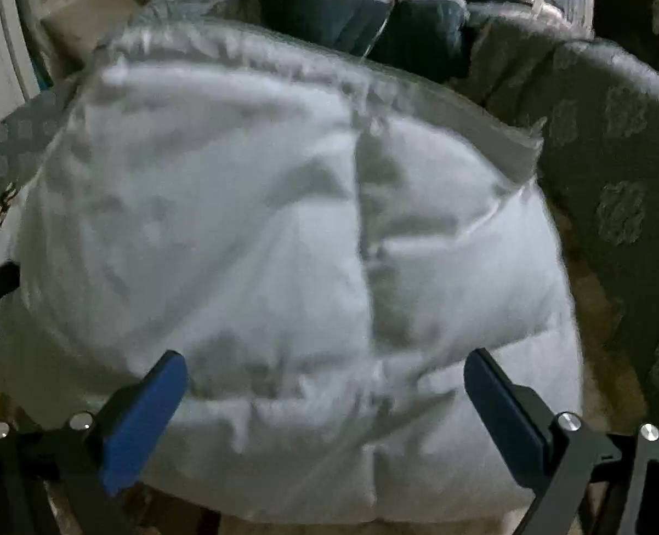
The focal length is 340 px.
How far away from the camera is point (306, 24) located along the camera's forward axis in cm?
67.0

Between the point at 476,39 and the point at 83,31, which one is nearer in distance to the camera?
the point at 476,39

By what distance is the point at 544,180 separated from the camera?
0.398m

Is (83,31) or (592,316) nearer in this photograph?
(592,316)

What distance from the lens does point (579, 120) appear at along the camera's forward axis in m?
0.322

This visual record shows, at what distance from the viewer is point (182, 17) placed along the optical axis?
0.877 meters

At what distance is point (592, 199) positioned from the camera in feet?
0.991

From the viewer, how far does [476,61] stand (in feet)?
2.079

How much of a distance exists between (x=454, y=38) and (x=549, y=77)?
0.383 metres

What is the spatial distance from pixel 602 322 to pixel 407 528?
267mm

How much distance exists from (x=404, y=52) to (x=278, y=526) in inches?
35.61

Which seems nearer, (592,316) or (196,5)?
(592,316)

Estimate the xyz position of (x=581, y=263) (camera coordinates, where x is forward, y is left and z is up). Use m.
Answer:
(0.307, -0.288, 0.001)

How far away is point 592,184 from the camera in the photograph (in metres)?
0.302

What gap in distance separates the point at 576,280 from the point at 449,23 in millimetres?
699

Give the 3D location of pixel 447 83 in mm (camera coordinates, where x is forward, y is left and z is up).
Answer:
(737, -308, 470)

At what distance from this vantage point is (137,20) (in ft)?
2.831

